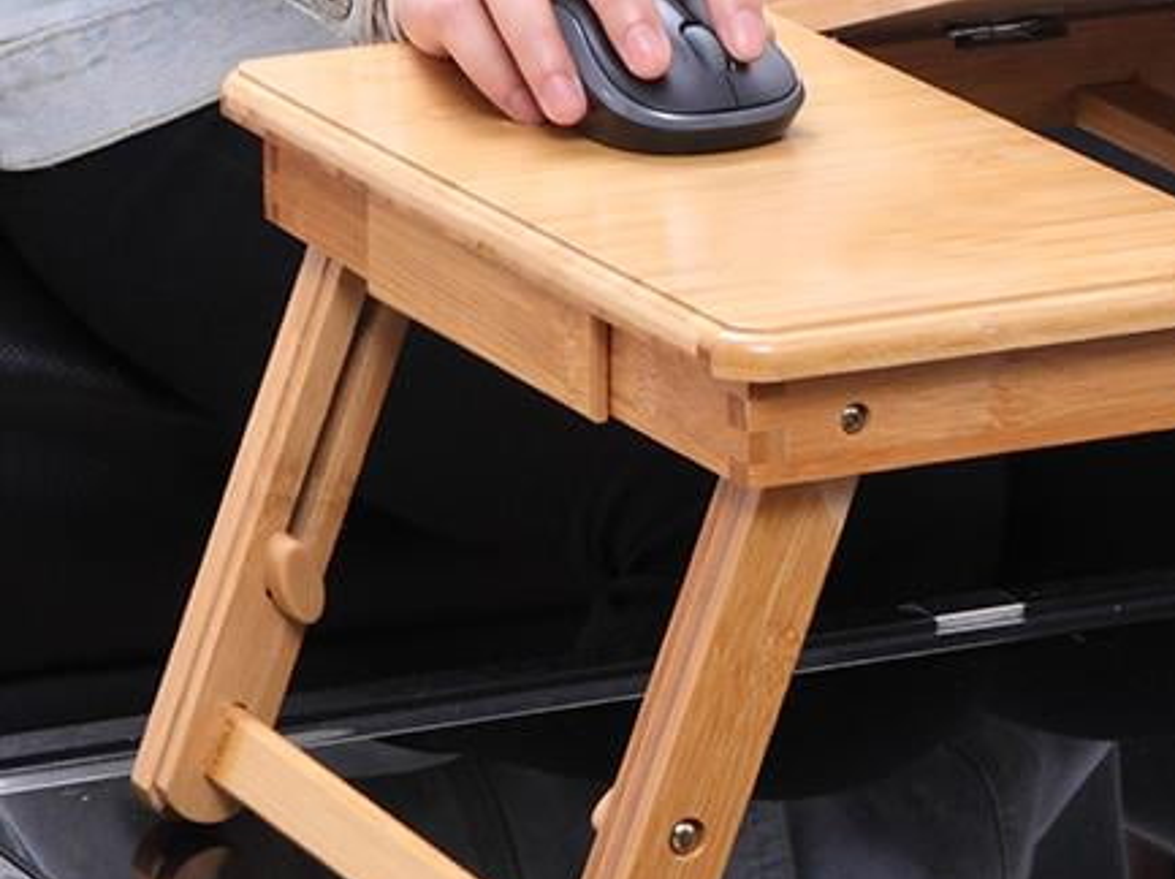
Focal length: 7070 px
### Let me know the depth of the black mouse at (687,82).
~1.77 metres.

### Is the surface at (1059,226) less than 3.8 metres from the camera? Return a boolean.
True

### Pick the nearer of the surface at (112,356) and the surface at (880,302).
The surface at (880,302).

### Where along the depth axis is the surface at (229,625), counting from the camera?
~1.88 metres.

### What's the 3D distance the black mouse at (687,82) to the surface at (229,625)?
~0.23 metres.

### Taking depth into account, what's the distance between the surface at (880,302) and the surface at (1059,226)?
~0.08 metres.

